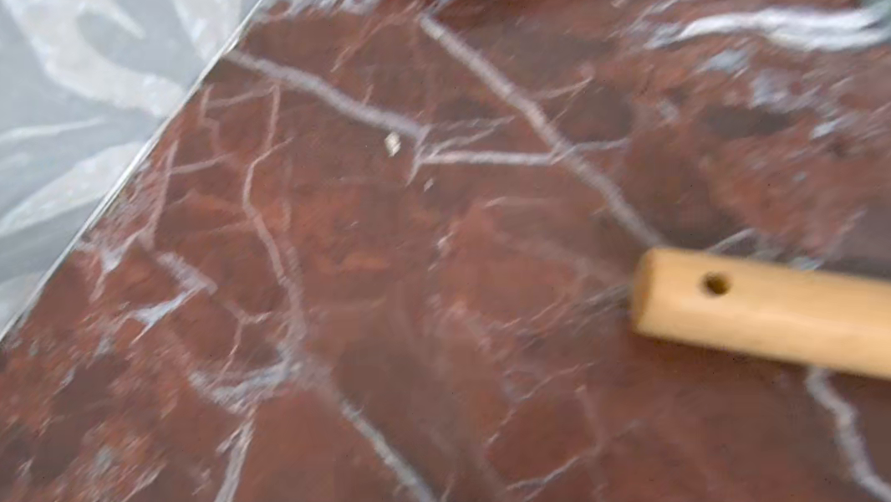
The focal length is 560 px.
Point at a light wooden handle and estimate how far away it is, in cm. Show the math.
Pixel: (812, 318)
Edges: (818, 365), (832, 274)
Size in the image = √((832 - 818)² + (365 - 274)²) = 92 px
Actual size ≈ 2.2 cm
Depth = focal length · actual size / size in the image = 560 · 2.2 / 92 = 13.4 cm
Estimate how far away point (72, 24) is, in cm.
25.7
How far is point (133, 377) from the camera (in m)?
0.20
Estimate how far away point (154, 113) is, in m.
0.31
